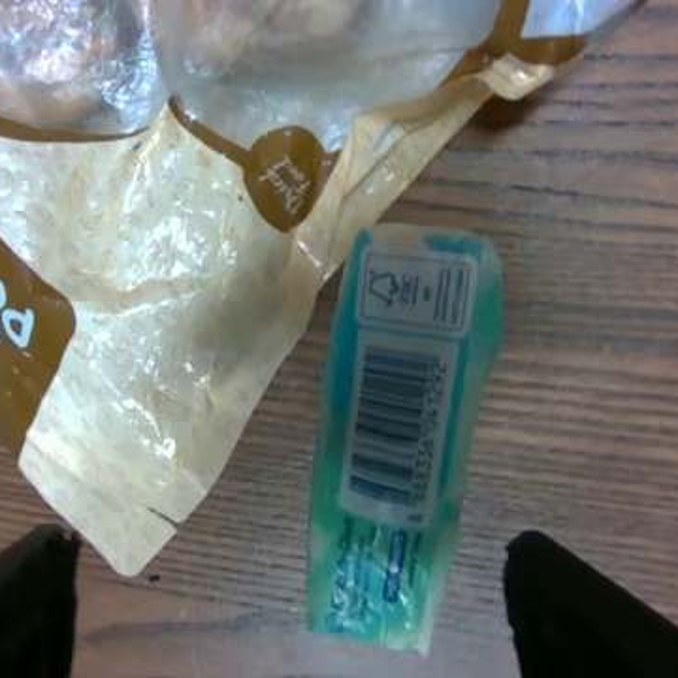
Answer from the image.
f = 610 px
<question>Which way, left or right, should the barcode label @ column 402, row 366 be dragged across the image to reach the packet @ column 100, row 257?</question>
<answer>left</answer>
<question>Toward the packet in the image: is the barcode label moved up or down?</question>
<answer>up</answer>
<question>Will the fingertips go beyond the packet if the gripper is pushed forward 3 centimeters?</question>
<answer>no</answer>
